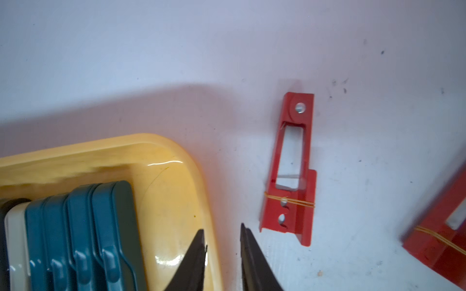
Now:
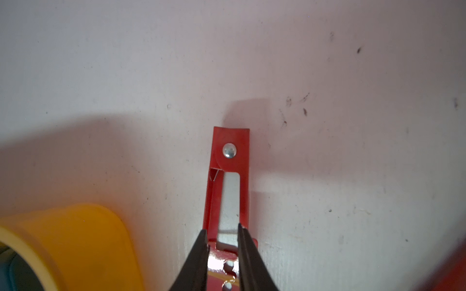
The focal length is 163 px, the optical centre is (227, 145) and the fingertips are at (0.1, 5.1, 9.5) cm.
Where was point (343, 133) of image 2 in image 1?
[370, 107]
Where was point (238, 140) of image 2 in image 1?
[306, 101]
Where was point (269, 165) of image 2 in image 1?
[317, 127]
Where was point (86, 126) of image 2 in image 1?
[172, 91]
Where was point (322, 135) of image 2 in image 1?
[356, 107]
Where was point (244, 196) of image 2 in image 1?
[307, 143]
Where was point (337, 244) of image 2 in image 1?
[364, 184]
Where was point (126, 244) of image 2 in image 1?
[203, 183]
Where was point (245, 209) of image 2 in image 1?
[306, 152]
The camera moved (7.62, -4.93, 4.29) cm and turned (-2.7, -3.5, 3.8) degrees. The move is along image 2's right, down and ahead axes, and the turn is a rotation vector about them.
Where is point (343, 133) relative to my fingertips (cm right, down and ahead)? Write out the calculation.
In image 1: (370, 107)
Lens distortion: small
Without the rotation = (370, 107) rotated by (2.7, 3.5, -3.8) degrees = (388, 86)
Shift in y = 86 - 133 = -47 px
Pixels from centre = 86 - 145 = -59 px
Depth = (focal length * move down - pixels from centre * move ahead) / shift = (163 * (-4.93) - (-59) * 4.29) / (-47) = (-803.59 - (-253.11)) / (-47) = -550.48 / (-47) = 11.7 cm
Right of the camera = (x - centre x) * depth / focal length = (343 - 227) * 11.7 / 163 = 8.3 cm
Down from the camera = (y - centre y) * depth / focal length = (133 - 145) * 11.7 / 163 = -0.9 cm
Offset = (right, down, depth) - fingertips = (8.3, -0.9, 11.7) - (0.1, 5.1, 9.5) = (8.2, -6.0, 2.2) cm
Would the fingertips close on that exact spot? no
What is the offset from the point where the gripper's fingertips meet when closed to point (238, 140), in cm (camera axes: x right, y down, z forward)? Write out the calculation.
In image 1: (306, 101)
Lens distortion: small
Without the rotation = (306, 101) rotated by (2.7, 3.5, -3.8) degrees = (316, 85)
Shift in x = 316 - 238 = 78 px
Pixels from centre = 316 - 227 = 89 px
Depth = (focal length * move right - pixels from centre * move ahead) / shift = (163 * 7.62 - 89 * 4.29) / 78 = (1242.06 - 381.81) / 78 = 860.25 / 78 = 11.0 cm
Right of the camera = (x - centre x) * depth / focal length = (238 - 227) * 11.0 / 163 = 0.7 cm
Down from the camera = (y - centre y) * depth / focal length = (140 - 145) * 11.0 / 163 = -0.3 cm
Offset = (right, down, depth) - fingertips = (0.7, -0.3, 11.0) - (0.1, 5.1, 9.5) = (0.6, -5.4, 1.5) cm
Would the fingertips close on that exact spot? no
